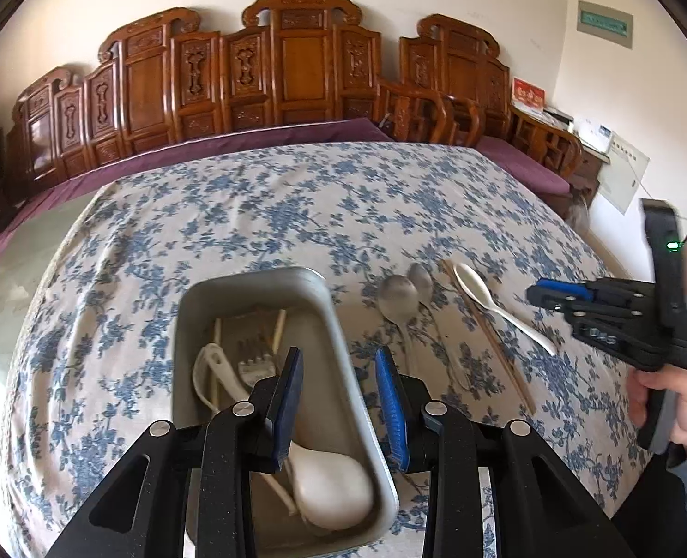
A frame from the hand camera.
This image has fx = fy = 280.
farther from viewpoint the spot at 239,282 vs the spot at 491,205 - the spot at 491,205
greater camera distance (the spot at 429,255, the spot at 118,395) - the spot at 429,255
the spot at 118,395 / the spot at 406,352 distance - 10.7 in
